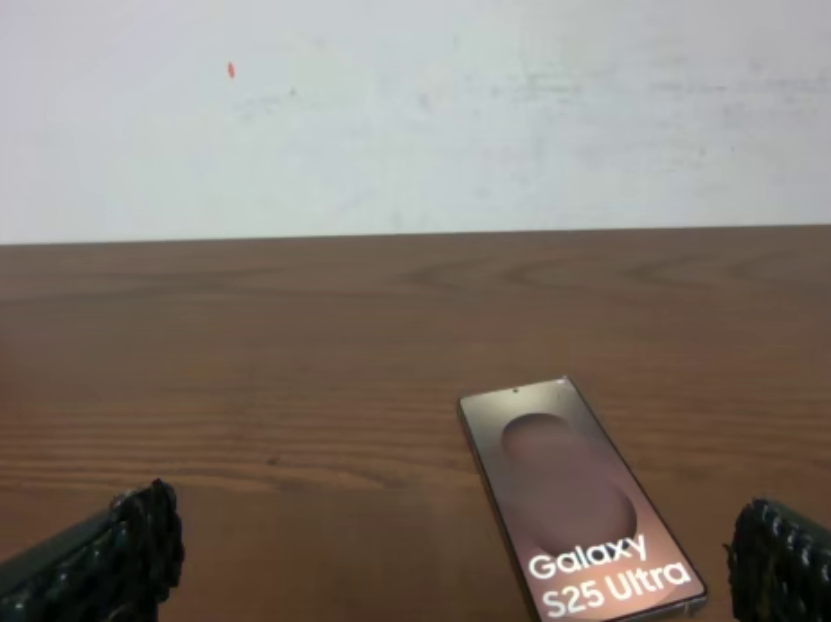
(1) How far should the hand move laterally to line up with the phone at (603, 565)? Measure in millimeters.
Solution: 65 millimeters to the right
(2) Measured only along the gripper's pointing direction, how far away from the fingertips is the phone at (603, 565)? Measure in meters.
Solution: 0.113 meters
